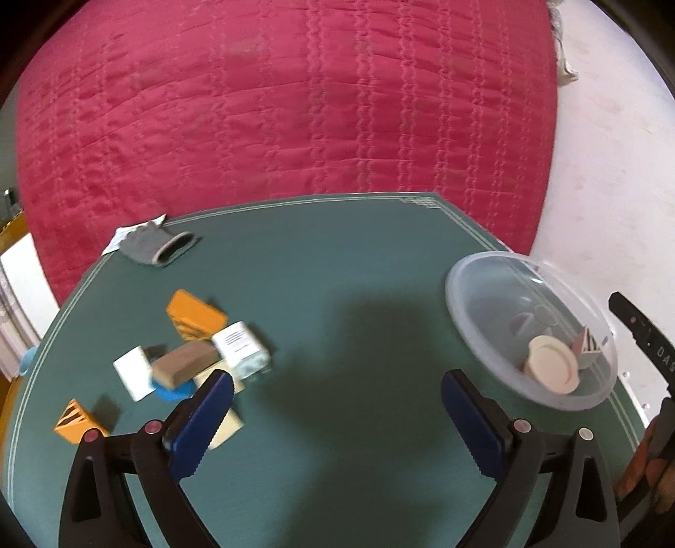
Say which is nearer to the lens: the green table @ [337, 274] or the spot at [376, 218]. the green table @ [337, 274]
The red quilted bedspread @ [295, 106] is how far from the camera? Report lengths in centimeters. 41 cm
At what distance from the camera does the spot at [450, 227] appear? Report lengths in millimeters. 415 mm
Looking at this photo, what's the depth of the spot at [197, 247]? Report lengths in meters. 0.37 m
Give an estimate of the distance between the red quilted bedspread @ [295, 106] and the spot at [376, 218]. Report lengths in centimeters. 29 cm
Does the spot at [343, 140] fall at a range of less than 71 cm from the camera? yes
